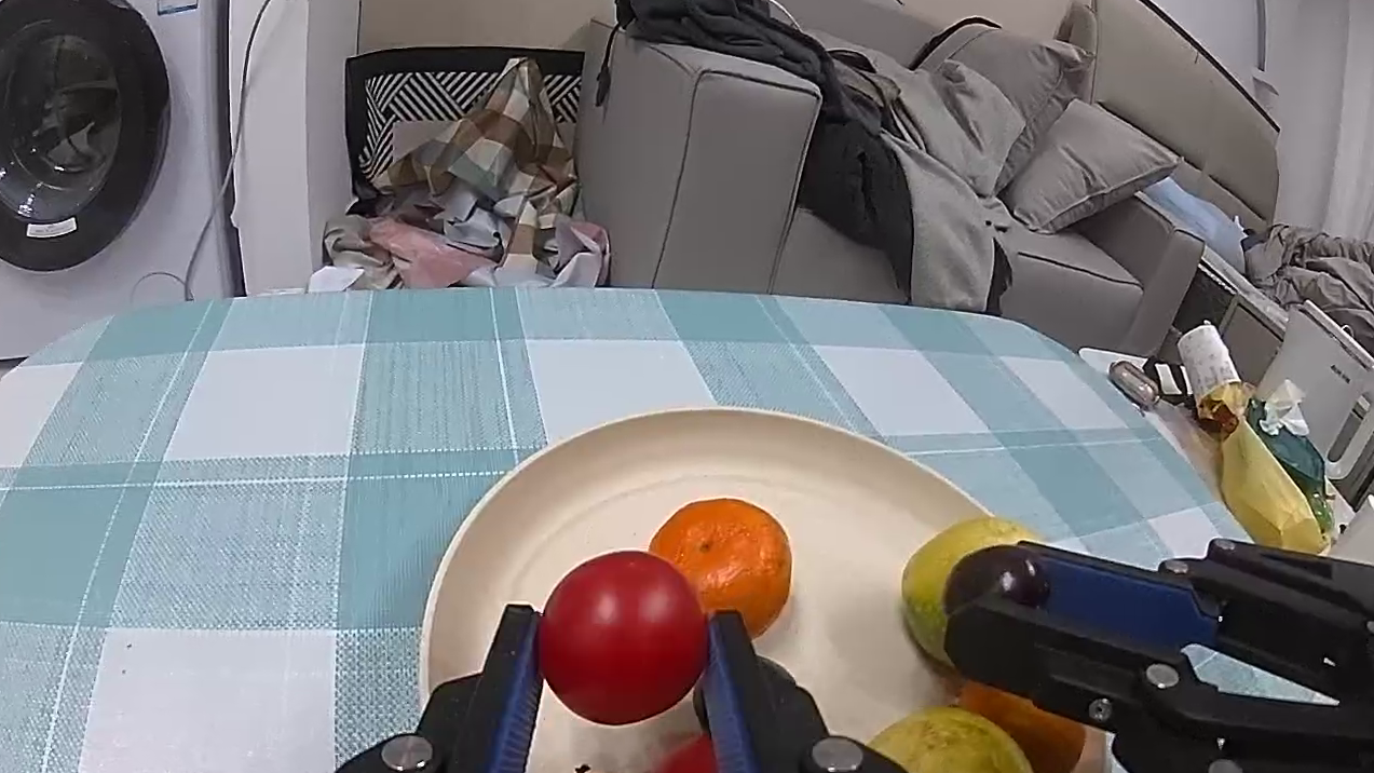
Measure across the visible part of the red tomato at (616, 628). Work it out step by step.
Real size ≈ 2.9 cm
Endpoints: (588, 560), (652, 715)
Apparent size = √((652 - 588)² + (715 - 560)²) = 168 px
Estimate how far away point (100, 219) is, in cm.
73.1
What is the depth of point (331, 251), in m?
1.073
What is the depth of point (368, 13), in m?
1.135
